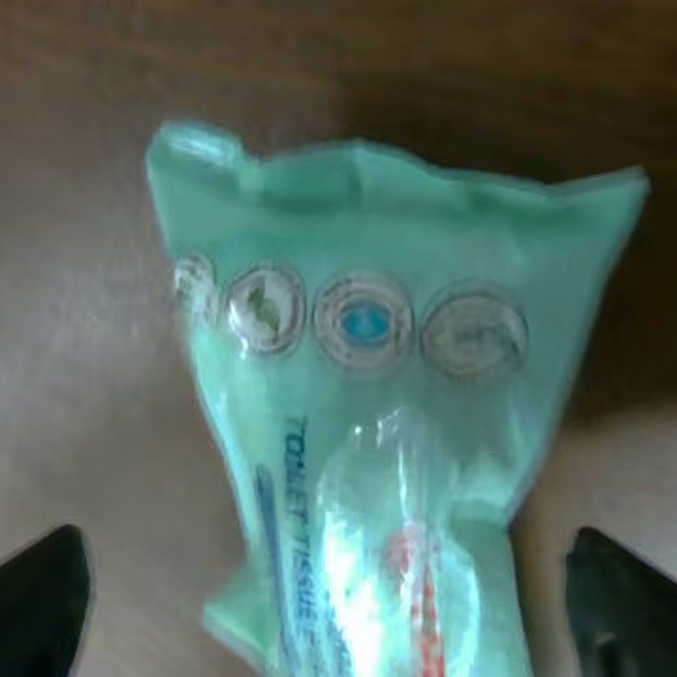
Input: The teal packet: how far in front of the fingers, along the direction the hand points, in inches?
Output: 0.3
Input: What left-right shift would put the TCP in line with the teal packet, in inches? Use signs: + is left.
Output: -0.4
